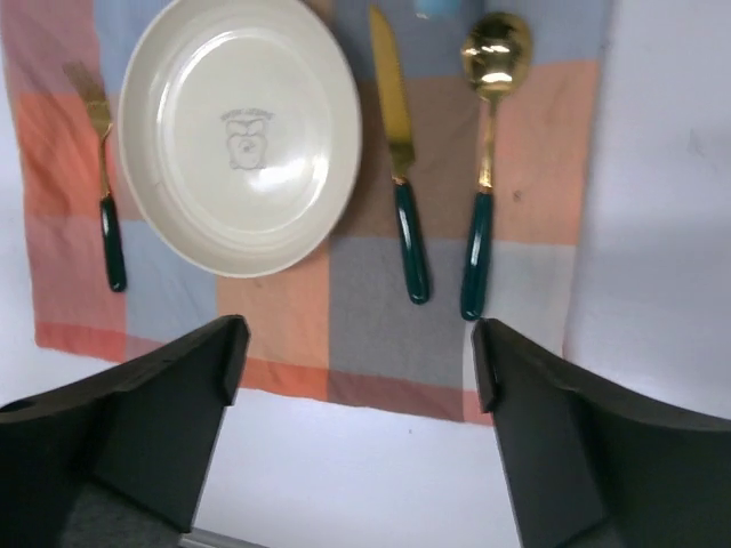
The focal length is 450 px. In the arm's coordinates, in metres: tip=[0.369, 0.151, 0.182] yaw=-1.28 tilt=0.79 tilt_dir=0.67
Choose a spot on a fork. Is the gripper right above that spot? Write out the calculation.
Fork: pixel (89, 90)
Where the gripper would land: (452, 266)
Gap right in the picture ≈ -0.302 m
Gap up in the picture ≈ 0.133 m
Picture right, in the arm's axes = (cos(yaw), sin(yaw)) = (cos(-1.28), sin(-1.28)) = (0.287, -0.958)
Picture up, in the arm's axes = (-sin(yaw), cos(yaw)) = (0.958, 0.287)
Move = gap right × picture right + gap up × picture up = -0.302 × (0.287, -0.958) + 0.133 × (0.958, 0.287) = (0.041, 0.327) m
Goal = tip + move = (0.369, 0.151) + (0.041, 0.327) = (0.410, 0.478) m
Length of the move = √(0.041² + 0.327²) = 0.330 m
Lined up (within 0.02 m)? 0.330 ≥ 0.02, so no
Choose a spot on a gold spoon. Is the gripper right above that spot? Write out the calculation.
Gold spoon: pixel (498, 45)
Where the gripper would land: (452, 266)
Gap right in the picture ≈ 0.026 m
Gap up in the picture ≈ 0.131 m
Picture right, in the arm's axes = (cos(yaw), sin(yaw)) = (cos(-1.28), sin(-1.28)) = (0.287, -0.958)
Picture up, in the arm's axes = (-sin(yaw), cos(yaw)) = (0.958, 0.287)
Move = gap right × picture right + gap up × picture up = 0.026 × (0.287, -0.958) + 0.131 × (0.958, 0.287) = (0.133, 0.013) m
Goal = tip + move = (0.369, 0.151) + (0.133, 0.013) = (0.502, 0.164) m
Length of the move = √(0.133² + 0.013²) = 0.134 m
Lined up (within 0.02 m)? 0.134 ≥ 0.02, so no
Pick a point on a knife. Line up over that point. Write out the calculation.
Knife: pixel (392, 94)
Where the gripper would land: (452, 266)
Gap right in the picture ≈ -0.041 m
Gap up in the picture ≈ 0.110 m
Picture right, in the arm's axes = (cos(yaw), sin(yaw)) = (cos(-1.28), sin(-1.28)) = (0.287, -0.958)
Picture up, in the arm's axes = (-sin(yaw), cos(yaw)) = (0.958, 0.287)
Move = gap right × picture right + gap up × picture up = -0.041 × (0.287, -0.958) + 0.110 × (0.958, 0.287) = (0.094, 0.071) m
Goal = tip + move = (0.369, 0.151) + (0.094, 0.071) = (0.463, 0.222) m
Length of the move = √(0.094² + 0.071²) = 0.118 m
Lined up before moving (within 0.02 m)? 0.118 ≥ 0.02, so no
